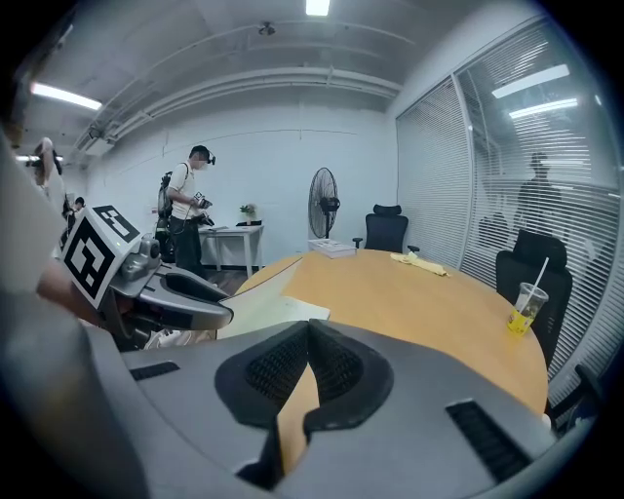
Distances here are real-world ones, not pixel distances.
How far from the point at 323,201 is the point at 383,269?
1168 mm

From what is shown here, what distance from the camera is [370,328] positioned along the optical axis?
284mm

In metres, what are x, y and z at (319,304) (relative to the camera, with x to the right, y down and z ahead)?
(0.024, 0.153, 0.371)

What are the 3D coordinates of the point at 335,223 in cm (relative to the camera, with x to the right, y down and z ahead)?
(37.1, -32.9, 209.6)

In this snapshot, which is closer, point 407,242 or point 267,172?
point 407,242

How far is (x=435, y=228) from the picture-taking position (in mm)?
1187

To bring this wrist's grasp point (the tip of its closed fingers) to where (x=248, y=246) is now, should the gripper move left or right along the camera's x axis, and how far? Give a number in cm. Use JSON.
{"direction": "left", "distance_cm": 72.0}

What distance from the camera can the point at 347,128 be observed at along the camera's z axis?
70.55 inches

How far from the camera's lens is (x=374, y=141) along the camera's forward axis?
1813 millimetres

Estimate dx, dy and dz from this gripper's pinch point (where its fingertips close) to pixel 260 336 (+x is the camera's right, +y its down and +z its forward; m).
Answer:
(-0.021, -0.002, -0.033)

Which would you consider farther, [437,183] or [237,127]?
[237,127]

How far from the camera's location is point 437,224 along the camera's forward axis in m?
1.160

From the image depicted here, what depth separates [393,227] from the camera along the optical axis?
1.614 meters

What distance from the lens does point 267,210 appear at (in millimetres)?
2056

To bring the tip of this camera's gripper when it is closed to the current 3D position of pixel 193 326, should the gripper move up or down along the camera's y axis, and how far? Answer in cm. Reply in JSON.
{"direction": "down", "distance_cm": 2.9}

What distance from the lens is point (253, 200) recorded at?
2014 mm

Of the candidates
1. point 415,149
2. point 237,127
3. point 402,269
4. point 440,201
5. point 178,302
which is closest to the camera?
point 178,302

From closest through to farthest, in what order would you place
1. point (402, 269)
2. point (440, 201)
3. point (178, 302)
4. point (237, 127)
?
point (178, 302) < point (402, 269) < point (440, 201) < point (237, 127)

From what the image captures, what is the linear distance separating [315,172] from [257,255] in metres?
1.512

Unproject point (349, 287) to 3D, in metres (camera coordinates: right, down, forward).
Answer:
(0.126, 0.134, 0.455)

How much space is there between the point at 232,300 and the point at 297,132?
2377 mm

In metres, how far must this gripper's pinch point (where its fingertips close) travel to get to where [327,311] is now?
0.248

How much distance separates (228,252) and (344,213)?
75.01 inches

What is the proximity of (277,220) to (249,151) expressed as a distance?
1.122 meters

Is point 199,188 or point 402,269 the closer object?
point 402,269

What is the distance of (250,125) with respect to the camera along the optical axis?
68.43 inches

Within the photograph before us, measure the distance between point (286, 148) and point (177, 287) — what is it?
2.243 meters
